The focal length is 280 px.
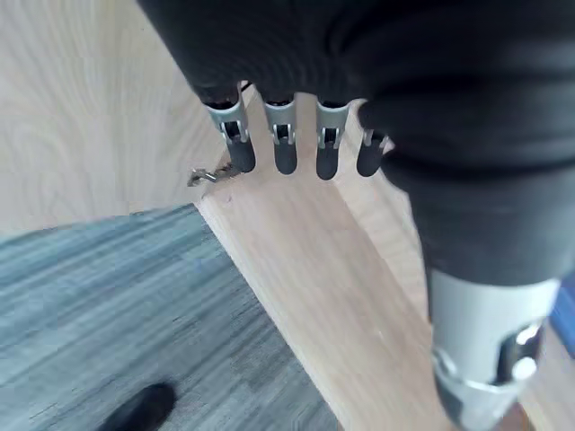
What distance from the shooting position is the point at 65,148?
25.1 centimetres

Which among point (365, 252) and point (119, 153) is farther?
point (365, 252)

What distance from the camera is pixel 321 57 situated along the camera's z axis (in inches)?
2.56

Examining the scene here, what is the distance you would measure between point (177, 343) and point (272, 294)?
0.176 m

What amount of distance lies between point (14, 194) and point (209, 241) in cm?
29.0

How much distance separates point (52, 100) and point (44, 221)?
0.225 metres

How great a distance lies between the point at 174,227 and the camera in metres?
0.517

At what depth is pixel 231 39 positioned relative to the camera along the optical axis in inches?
2.54

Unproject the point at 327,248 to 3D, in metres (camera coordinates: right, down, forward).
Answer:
(0.071, 0.034, 0.584)

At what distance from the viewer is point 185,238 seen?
52.1 cm

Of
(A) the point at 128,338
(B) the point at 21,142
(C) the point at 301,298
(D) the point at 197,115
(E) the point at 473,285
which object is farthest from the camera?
(C) the point at 301,298

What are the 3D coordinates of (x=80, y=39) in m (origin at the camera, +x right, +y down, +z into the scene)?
(-0.132, -0.120, 0.173)

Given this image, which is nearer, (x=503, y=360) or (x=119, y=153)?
(x=503, y=360)

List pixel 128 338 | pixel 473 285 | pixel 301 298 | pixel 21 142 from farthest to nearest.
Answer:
pixel 301 298
pixel 128 338
pixel 21 142
pixel 473 285

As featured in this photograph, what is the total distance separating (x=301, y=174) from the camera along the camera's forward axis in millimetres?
597

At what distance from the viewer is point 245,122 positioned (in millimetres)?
137

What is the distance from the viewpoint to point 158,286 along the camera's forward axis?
18.89 inches

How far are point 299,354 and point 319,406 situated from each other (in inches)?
4.53

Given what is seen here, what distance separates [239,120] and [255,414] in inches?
20.92

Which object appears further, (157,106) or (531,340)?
(157,106)

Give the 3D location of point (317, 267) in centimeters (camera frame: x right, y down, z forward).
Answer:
(4.8, 7.1, 56.2)

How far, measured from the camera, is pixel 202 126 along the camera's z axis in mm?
304
